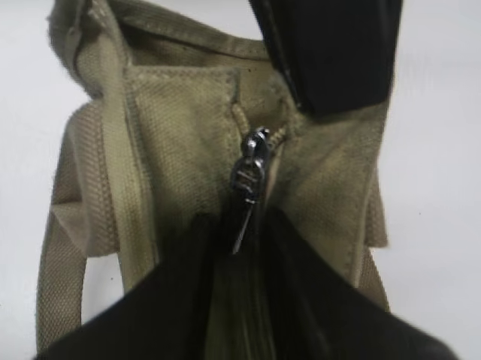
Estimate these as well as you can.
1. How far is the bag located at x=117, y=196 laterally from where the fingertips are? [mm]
Relative to the jaws, the side-to-side position of the bag located at x=117, y=196 is 37 mm to the left.
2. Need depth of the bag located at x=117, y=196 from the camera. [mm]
The bag located at x=117, y=196 has a depth from the camera of 114 mm.
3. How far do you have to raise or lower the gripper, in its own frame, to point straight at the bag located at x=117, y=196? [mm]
For the arm to point straight at the bag located at x=117, y=196, its up/down shift in the gripper's own frame is 17 mm up.
